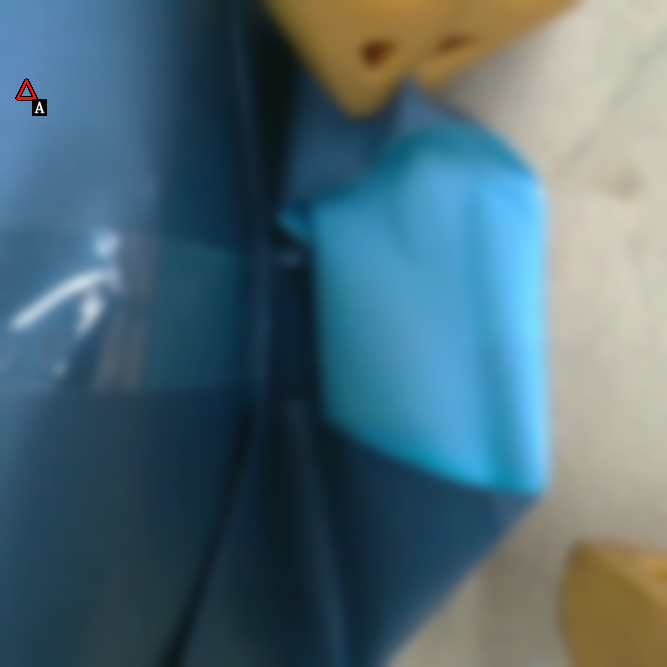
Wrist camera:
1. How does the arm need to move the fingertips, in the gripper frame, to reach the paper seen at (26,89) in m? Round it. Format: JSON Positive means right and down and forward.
{"right_m": -0.03, "down_m": -0.06, "forward_m": 0.02}
